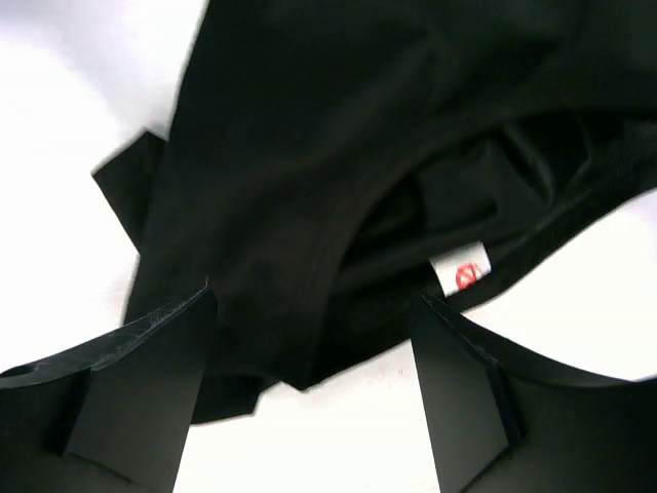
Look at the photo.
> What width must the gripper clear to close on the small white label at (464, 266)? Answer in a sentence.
The width of the small white label at (464, 266) is 2.6 cm.
